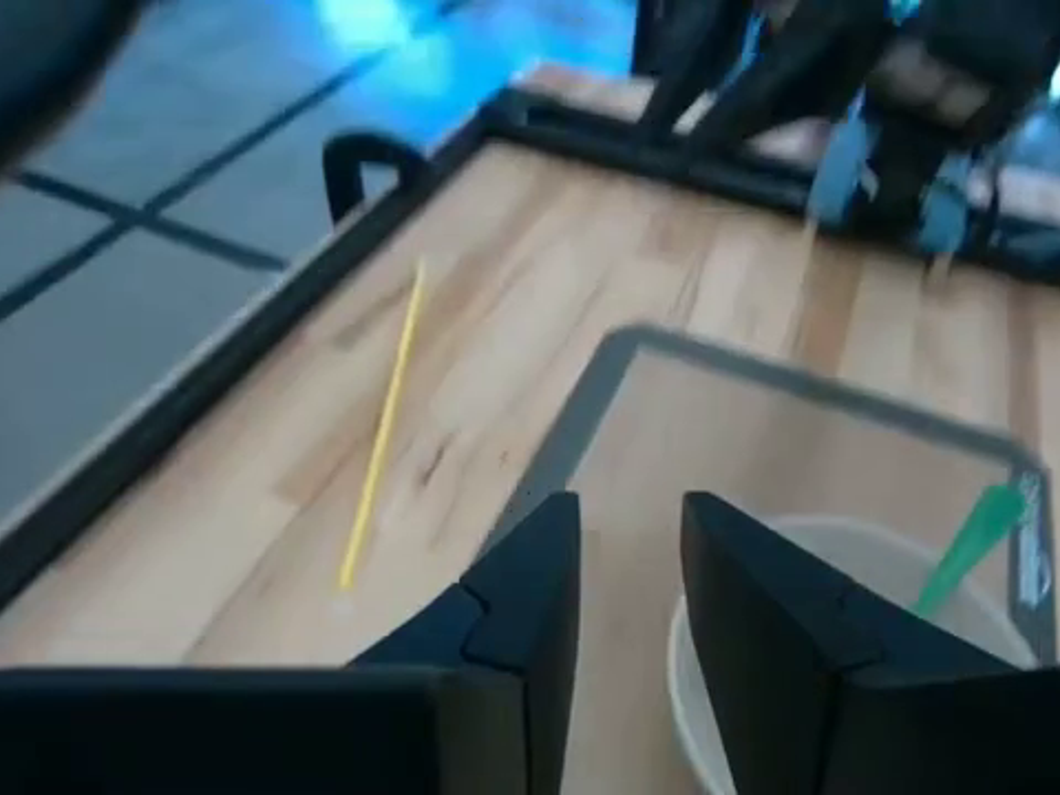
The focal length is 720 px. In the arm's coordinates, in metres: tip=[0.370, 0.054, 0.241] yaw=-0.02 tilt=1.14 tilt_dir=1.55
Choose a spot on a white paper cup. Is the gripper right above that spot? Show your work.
White paper cup: pixel (877, 555)
Going straight down, the gripper lands: below the image
Offset right in the image ≈ 0.130 m
Offset up in the image ≈ 0.119 m
Image right, in the arm's axes = (cos(yaw), sin(yaw)) = (cos(-0.02), sin(-0.02)) = (1.000, -0.020)
Image up, in the arm's axes = (-sin(yaw), cos(yaw)) = (0.020, 1.000)
Move = offset right × image right + offset up × image up = 0.130 × (1.000, -0.020) + 0.119 × (0.020, 1.000) = (0.132, 0.116) m
Target = tip + move = (0.370, 0.054) + (0.132, 0.116) = (0.502, 0.170) m
Length of the move = √(0.132² + 0.116²) = 0.176 m
Lined up (within 0.02 m)? 0.176 ≥ 0.02, so no
